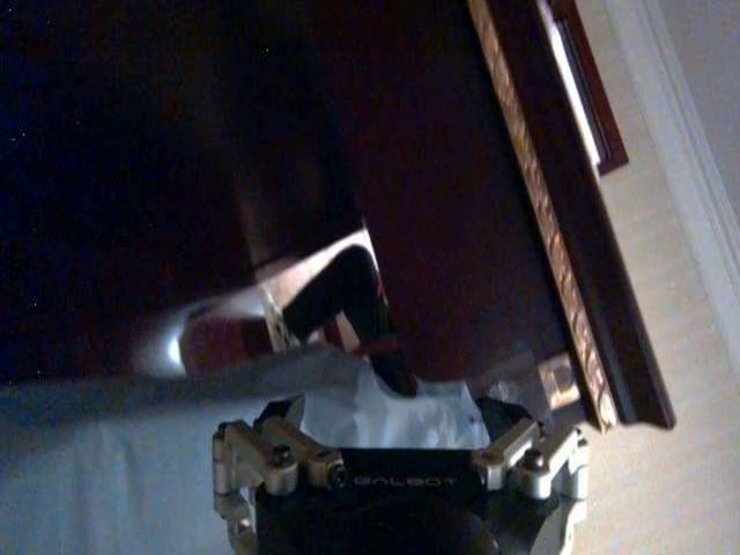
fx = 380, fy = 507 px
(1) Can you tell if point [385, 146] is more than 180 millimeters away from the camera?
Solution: yes
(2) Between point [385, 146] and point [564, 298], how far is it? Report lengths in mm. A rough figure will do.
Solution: ~186 millimeters
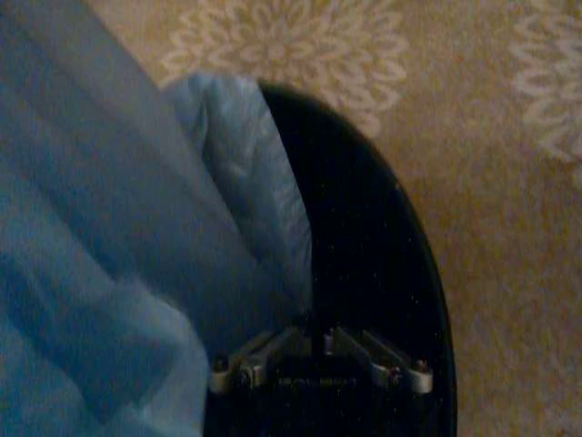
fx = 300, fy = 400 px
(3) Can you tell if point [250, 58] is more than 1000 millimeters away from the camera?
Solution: no
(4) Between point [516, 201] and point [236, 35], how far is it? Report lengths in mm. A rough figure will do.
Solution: ~495 millimeters
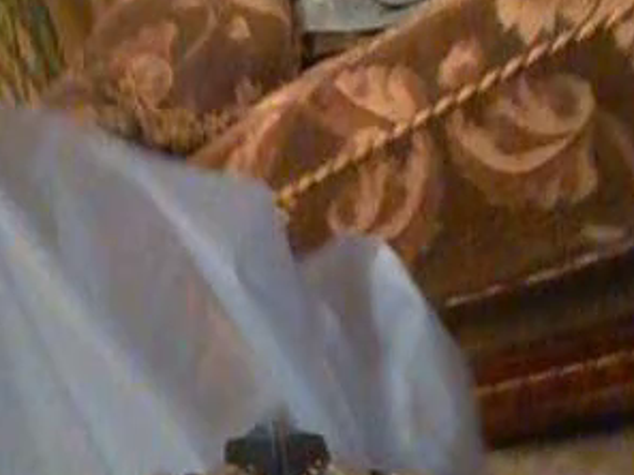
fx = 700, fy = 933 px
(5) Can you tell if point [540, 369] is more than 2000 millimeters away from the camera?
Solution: no
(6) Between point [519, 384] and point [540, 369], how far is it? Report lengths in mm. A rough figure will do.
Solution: ~29 millimeters
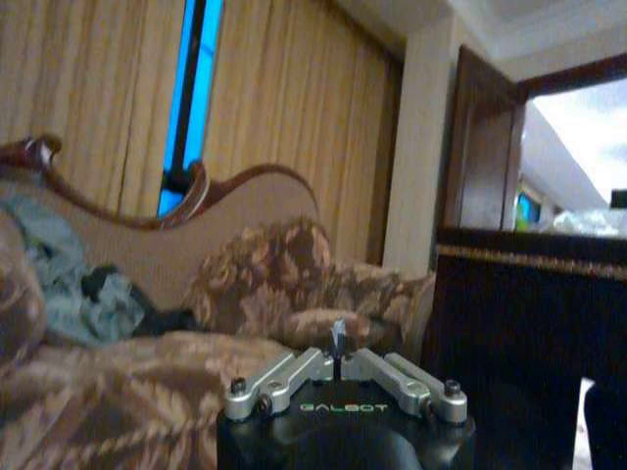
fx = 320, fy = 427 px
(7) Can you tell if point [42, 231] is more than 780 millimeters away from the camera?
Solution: yes
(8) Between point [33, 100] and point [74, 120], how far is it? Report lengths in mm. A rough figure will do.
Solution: ~171 millimeters
